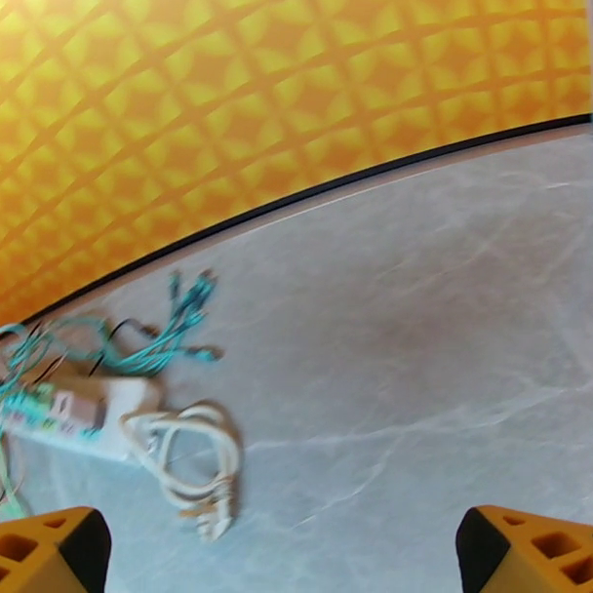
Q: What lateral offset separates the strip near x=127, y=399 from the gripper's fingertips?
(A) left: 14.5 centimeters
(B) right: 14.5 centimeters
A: A
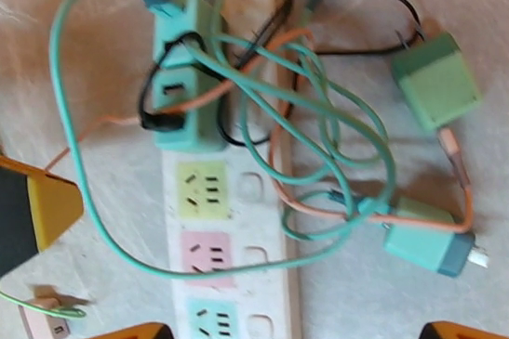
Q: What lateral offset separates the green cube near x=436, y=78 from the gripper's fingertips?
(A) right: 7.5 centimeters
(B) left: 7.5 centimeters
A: A
